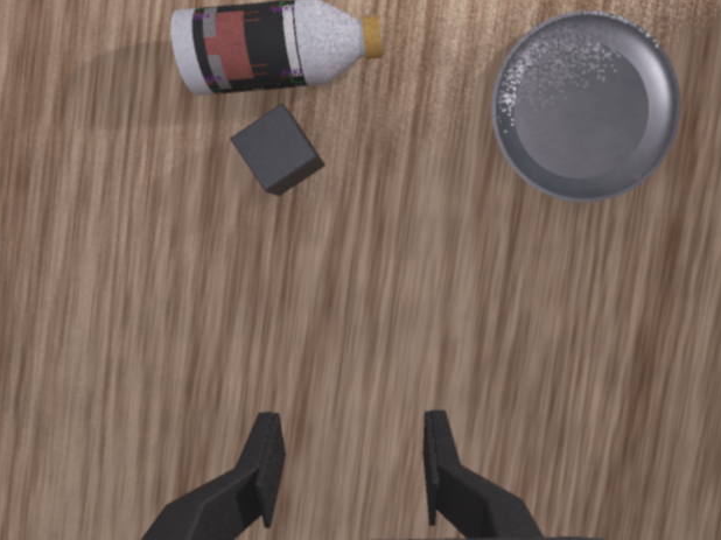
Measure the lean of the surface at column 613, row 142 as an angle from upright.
Approx. 90°.
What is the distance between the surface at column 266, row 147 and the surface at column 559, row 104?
Approx. 24.2 centimeters.
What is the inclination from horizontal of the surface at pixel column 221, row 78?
Approx. 60°.
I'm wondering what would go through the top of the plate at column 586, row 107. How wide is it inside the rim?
Approx. 14.8 centimeters.
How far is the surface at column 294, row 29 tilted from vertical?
Approx. 87°.
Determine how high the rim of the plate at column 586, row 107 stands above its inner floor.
Approx. 1.0 centimeters.
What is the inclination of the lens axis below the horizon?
Approx. 84°.
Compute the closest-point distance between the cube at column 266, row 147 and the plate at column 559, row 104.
Approx. 14.2 centimeters.
